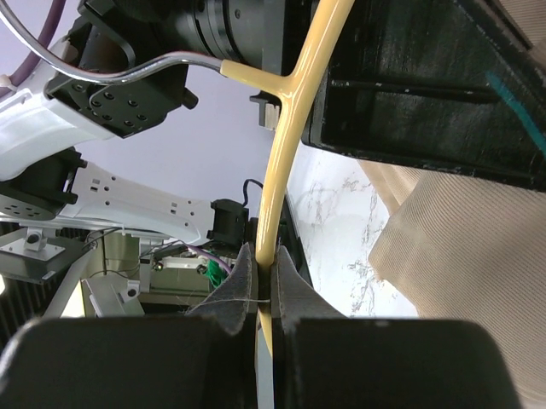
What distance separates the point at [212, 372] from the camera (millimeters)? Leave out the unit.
37
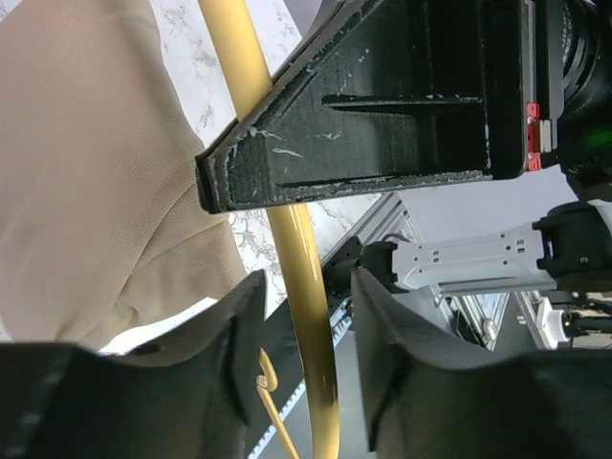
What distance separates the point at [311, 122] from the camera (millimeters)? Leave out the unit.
92
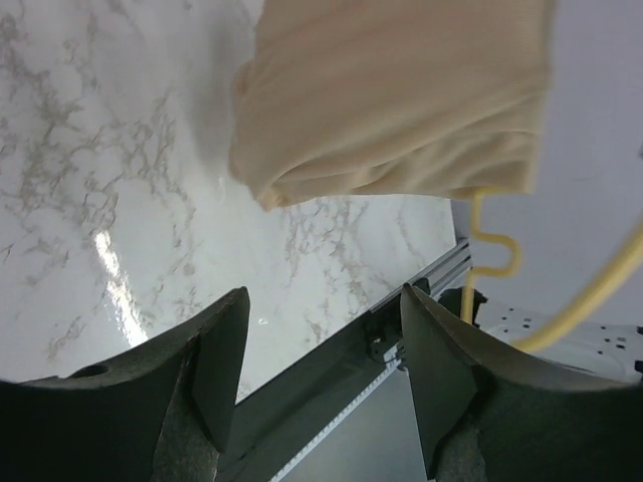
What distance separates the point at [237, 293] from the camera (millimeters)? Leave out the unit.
128
